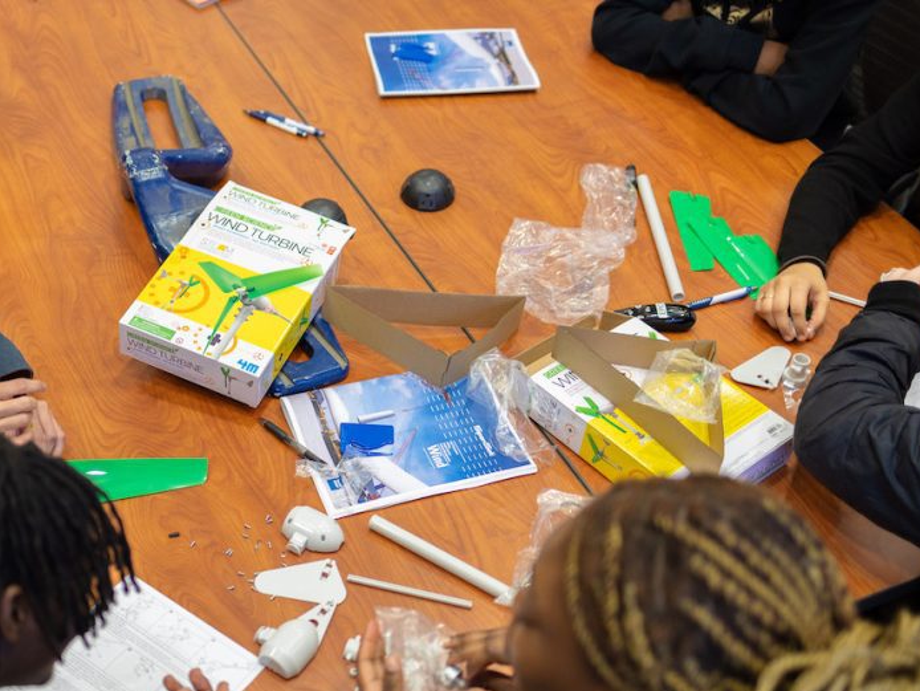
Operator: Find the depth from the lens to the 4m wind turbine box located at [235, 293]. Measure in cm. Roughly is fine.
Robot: The camera is 184 centimeters from the 4m wind turbine box located at [235, 293].
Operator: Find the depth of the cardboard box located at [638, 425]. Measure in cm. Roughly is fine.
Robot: The camera is 179 centimeters from the cardboard box located at [638, 425].
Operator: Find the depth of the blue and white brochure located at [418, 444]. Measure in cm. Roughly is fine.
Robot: The camera is 180 centimeters from the blue and white brochure located at [418, 444].
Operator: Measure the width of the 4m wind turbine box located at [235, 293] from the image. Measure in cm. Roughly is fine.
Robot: Just about 19 centimeters.
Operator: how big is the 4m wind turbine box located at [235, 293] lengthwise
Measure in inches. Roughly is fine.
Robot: Maybe 10 inches.
